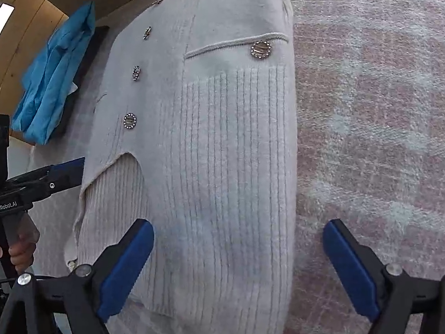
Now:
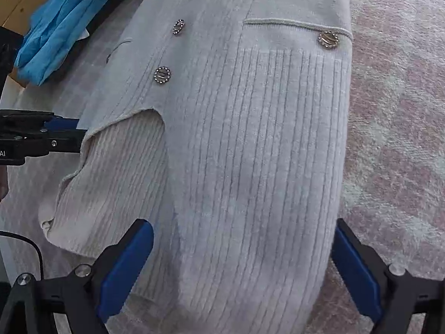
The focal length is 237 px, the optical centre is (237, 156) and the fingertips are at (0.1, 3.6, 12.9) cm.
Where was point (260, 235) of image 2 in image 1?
[226, 249]
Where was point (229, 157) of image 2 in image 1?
[190, 187]
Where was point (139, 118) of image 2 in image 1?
[121, 161]
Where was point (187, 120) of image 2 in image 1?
[154, 159]
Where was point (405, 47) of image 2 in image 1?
[357, 23]
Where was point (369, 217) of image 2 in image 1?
[344, 211]
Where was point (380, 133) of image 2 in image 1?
[341, 123]
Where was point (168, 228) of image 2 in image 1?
[165, 253]
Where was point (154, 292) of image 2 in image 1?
[169, 308]
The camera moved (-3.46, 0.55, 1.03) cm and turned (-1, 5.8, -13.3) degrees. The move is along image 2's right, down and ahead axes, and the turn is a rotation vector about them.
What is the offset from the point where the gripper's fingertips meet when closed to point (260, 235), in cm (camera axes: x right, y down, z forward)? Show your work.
In image 1: (226, 249)
Lens distortion: small
Corrected for the turn = (226, 249) rotated by (1, -5.8, 13.3) degrees = (181, 238)
Shift in x = 181 - 260 = -79 px
Pixels from centre = 181 - 237 = -56 px
Depth = (focal length · move right - pixels from centre · move ahead) / shift = (237 · (-3.46) - (-56) · 1.03) / (-79) = (-820.02 - (-57.68)) / (-79) = -762.34 / (-79) = 9.6 cm
Right of the camera ≈ 1.0 cm
Down from the camera ≈ 3.4 cm
Offset = (right, down, depth) - fingertips = (1.0, 3.4, 9.6) - (0.1, 3.6, 12.9) = (0.9, -0.2, -3.3) cm
Between the fingers? maybe
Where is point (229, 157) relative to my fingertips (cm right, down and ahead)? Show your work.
In image 1: (190, 187)
Lens distortion: small
Corrected for the turn = (190, 187) rotated by (1, -5.8, 13.3) degrees = (159, 169)
Shift in x = 159 - 229 = -70 px
Pixels from centre = 159 - 237 = -78 px
Depth = (focal length · move right - pixels from centre · move ahead) / shift = (237 · (-3.46) - (-78) · 1.03) / (-70) = (-820.02 - (-80.34)) / (-70) = -739.68 / (-70) = 10.6 cm
Right of the camera = (x - centre x) · depth / focal length = (229 - 237) · 10.6 / 237 = -0.4 cm
Down from the camera = (y - centre y) · depth / focal length = (157 - 156) · 10.6 / 237 = 0.0 cm
Offset = (right, down, depth) - fingertips = (-0.4, 0.0, 10.6) - (0.1, 3.6, 12.9) = (-0.5, -3.6, -2.3) cm
Between the fingers? no
